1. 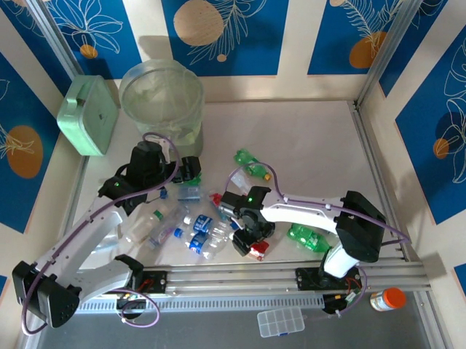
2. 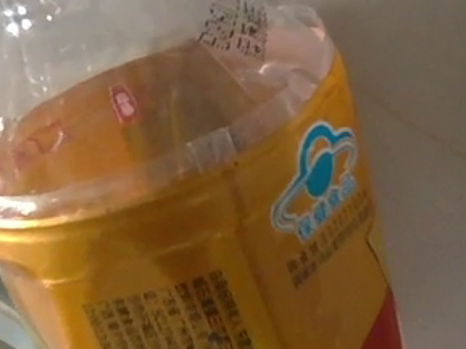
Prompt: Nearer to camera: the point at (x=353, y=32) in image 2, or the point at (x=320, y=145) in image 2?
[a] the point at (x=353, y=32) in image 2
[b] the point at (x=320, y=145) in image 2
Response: b

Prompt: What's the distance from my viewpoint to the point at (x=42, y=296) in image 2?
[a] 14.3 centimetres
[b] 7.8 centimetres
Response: b

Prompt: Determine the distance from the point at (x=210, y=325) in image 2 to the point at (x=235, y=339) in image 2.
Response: 0.4 centimetres

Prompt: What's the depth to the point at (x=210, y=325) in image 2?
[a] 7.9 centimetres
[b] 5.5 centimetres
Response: a

